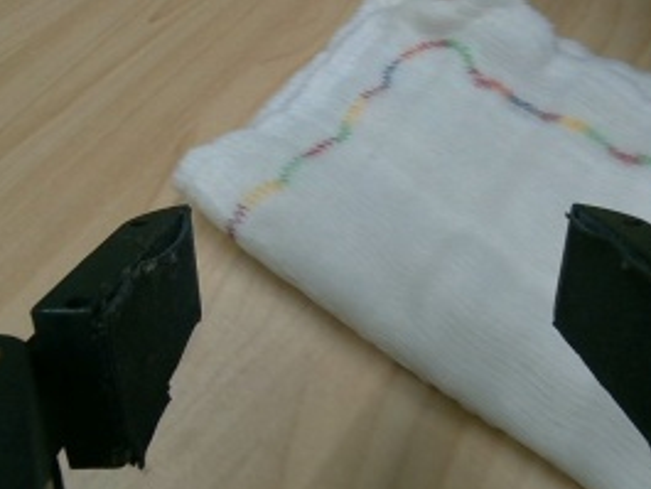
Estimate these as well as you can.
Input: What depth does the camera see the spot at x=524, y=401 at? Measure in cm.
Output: 13.8 centimeters.
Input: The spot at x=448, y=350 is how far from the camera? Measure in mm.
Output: The camera is 144 millimeters from the spot at x=448, y=350.
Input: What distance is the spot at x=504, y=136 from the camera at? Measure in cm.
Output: That's 18.4 centimeters.
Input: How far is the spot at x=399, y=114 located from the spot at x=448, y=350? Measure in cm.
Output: Straight line: 9.0 centimeters.
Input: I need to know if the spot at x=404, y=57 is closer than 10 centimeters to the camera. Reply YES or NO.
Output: NO.
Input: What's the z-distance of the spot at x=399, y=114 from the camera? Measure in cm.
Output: The depth is 19.2 centimeters.
